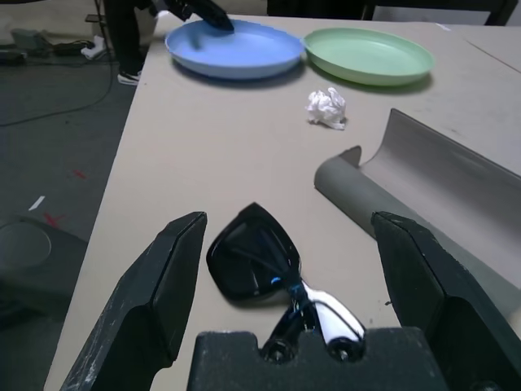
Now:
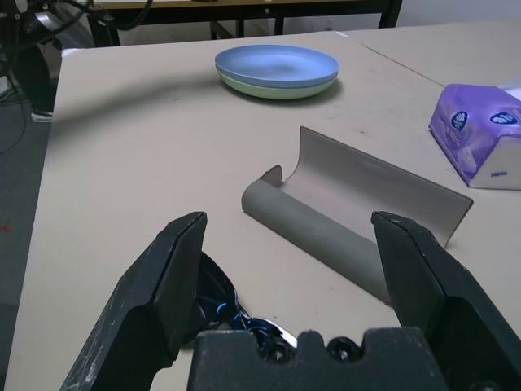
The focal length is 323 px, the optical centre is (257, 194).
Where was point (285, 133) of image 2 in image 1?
[367, 118]
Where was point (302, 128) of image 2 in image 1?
[393, 110]
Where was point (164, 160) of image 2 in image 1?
[243, 125]
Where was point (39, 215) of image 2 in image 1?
[125, 155]
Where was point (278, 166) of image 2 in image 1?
[359, 147]
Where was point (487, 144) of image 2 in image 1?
out of view
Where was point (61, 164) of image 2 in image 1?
[148, 114]
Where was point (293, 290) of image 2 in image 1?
[357, 272]
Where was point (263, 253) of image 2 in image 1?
[330, 230]
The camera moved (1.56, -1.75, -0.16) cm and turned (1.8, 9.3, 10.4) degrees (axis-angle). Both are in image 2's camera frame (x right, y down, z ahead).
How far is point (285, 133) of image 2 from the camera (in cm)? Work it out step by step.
In image 1: (367, 118)
Lens distortion: small
Without the rotation = (367, 118) rotated by (-1.8, -9.3, -10.4) degrees = (297, 118)
Parallax in y = 118 − 133 = -15 px
Pixels from centre = 118 − 194 = -76 px
Depth = (focal length × move down − pixels from centre × move ahead) / parallax = (323 × (-1.75) − (-76) × (-0.16)) / (-15) = (-565.25 − 12.16) / (-15) = -577.41 / (-15) = 38.5 cm
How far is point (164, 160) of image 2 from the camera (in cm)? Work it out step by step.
In image 1: (243, 125)
Lens distortion: small
Without the rotation = (243, 125) rotated by (-1.8, -9.3, -10.4) degrees = (179, 143)
Parallax in y = 143 − 160 = -17 px
Pixels from centre = 143 − 194 = -51 px
Depth = (focal length × move down − pixels from centre × move ahead) / parallax = (323 × (-1.75) − (-51) × (-0.16)) / (-17) = (-565.25 − 8.16) / (-17) = -573.41 / (-17) = 33.7 cm
